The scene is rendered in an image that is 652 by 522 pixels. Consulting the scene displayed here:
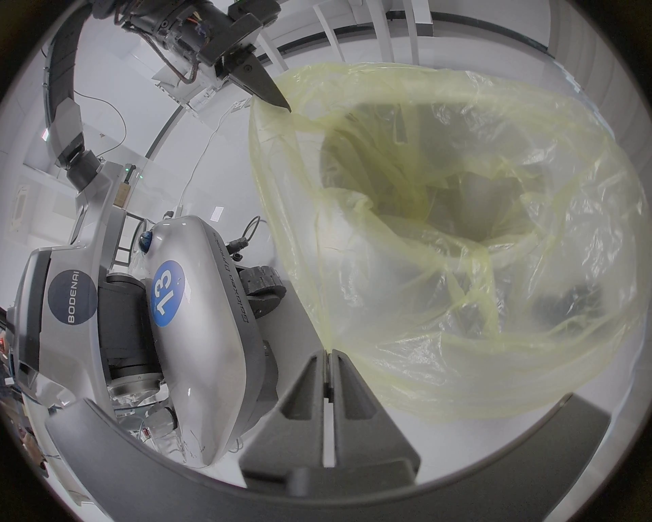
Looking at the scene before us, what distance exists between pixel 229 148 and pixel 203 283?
0.802m

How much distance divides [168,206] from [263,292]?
1061mm

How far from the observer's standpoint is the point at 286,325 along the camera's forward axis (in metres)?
0.393

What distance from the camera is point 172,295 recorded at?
195 mm

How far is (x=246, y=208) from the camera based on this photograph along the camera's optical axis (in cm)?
53.1

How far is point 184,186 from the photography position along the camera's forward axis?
2.581 feet

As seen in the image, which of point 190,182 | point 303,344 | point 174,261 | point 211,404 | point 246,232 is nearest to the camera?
point 211,404

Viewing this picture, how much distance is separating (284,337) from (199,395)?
23.5 centimetres

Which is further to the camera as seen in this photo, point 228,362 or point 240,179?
point 240,179

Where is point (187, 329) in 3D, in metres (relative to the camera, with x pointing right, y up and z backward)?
(-0.177, -0.087, -0.182)

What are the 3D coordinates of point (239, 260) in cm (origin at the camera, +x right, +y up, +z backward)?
(-22.0, 0.5, -42.4)

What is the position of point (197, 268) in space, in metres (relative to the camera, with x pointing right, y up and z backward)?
(-0.179, -0.009, -0.212)

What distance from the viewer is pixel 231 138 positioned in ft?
2.312

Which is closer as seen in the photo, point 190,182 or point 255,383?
point 255,383

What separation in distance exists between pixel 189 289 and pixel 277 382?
1.001 feet

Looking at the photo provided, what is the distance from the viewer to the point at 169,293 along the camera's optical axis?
7.74 inches

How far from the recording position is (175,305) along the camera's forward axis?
0.625 ft

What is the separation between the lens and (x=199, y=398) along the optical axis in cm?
16.1

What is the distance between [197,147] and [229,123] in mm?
307

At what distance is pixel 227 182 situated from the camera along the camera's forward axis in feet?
2.014

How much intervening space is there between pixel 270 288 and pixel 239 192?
1.413 feet

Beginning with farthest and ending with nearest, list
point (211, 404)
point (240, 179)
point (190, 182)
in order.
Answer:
point (190, 182) → point (240, 179) → point (211, 404)

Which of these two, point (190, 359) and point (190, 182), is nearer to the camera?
point (190, 359)
